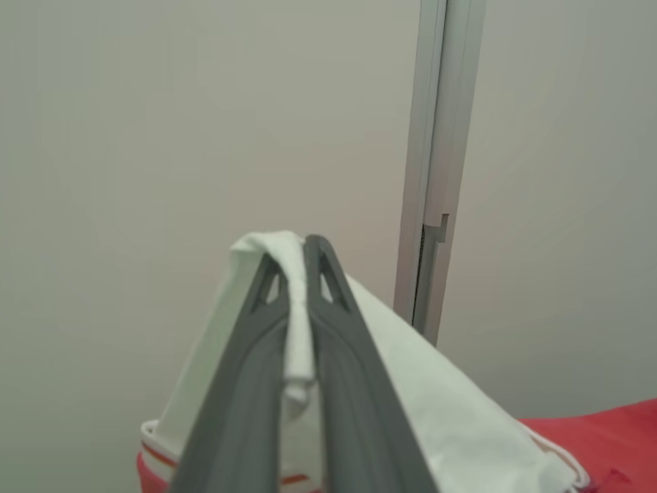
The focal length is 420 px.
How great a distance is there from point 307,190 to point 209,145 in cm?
10.3

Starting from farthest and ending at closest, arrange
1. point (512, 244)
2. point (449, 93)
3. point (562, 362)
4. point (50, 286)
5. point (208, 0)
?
point (562, 362) > point (512, 244) > point (449, 93) > point (50, 286) > point (208, 0)

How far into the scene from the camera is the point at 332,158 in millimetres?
410

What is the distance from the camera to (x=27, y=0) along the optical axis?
0.302 m

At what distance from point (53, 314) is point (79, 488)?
0.715ft

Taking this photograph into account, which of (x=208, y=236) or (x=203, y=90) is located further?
(x=208, y=236)

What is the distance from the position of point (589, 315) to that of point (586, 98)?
28.5 centimetres

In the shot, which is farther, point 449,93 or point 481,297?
point 481,297

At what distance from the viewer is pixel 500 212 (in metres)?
0.482

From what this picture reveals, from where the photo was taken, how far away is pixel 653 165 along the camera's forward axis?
0.513 m

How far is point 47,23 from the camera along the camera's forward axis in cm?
31.1

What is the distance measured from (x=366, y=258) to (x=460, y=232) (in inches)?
4.50

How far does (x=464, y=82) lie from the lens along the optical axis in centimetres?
42.1

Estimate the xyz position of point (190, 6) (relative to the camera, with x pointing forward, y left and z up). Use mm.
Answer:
(334, 117, 202)

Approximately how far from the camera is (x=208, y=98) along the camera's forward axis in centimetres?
36.2

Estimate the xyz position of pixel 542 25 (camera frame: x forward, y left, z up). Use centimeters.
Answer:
(41.9, -21.7, 22.5)

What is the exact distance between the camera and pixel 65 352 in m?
0.405

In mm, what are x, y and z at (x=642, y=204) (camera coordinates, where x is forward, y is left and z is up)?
(530, -392, 52)

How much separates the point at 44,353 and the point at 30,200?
15.5 centimetres

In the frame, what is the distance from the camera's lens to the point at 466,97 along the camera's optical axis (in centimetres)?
42.7

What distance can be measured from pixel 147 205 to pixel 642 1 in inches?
21.97

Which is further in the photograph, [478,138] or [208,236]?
[478,138]

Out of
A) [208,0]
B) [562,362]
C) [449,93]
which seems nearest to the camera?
[208,0]
